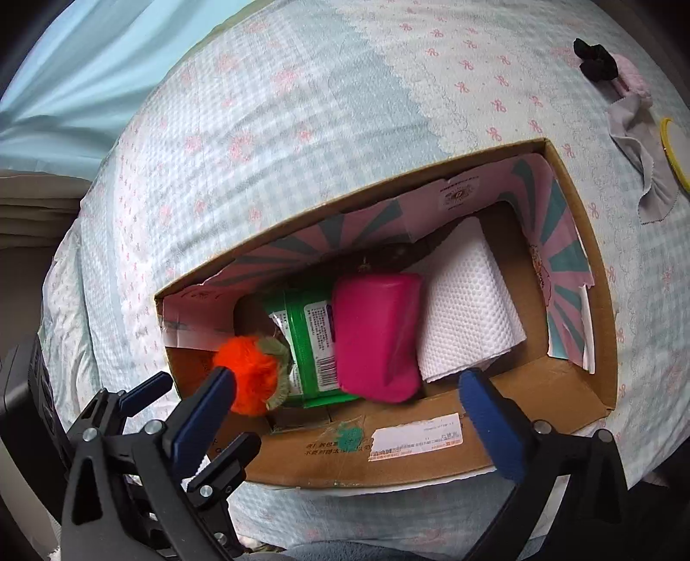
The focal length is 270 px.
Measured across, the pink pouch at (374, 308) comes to 62 millimeters.
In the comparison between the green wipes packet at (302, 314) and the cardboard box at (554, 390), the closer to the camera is the cardboard box.
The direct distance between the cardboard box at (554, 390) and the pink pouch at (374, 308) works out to 146 millimeters.
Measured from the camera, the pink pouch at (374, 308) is 186 millimeters away.
